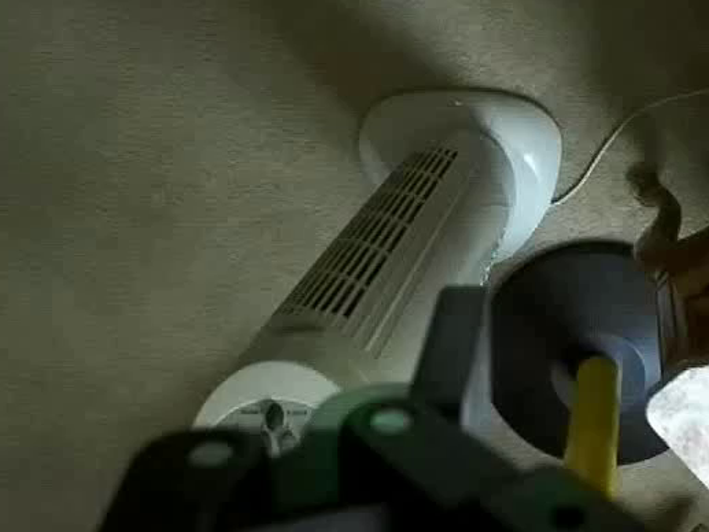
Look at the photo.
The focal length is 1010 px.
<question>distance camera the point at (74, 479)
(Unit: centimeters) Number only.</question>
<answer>175.5</answer>
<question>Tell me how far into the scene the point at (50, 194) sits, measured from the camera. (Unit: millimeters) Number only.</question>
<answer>1571</answer>
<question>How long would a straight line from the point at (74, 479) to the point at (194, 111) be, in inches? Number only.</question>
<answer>26.1</answer>
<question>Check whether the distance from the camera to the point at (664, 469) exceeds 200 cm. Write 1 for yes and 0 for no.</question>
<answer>0</answer>
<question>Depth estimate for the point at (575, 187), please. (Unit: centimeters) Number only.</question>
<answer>135.3</answer>
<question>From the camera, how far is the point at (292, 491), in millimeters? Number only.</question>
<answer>116</answer>
